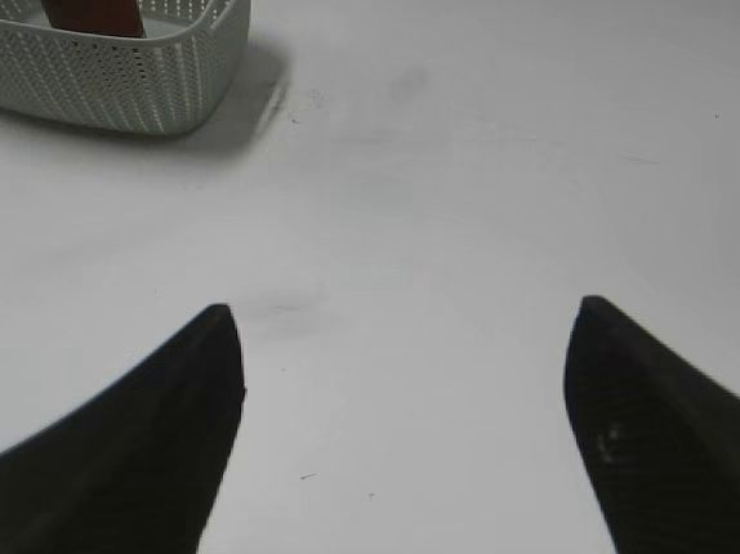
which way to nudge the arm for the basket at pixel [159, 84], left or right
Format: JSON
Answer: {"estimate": "left"}
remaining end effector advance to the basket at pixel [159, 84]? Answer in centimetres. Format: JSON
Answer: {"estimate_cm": 28.6}
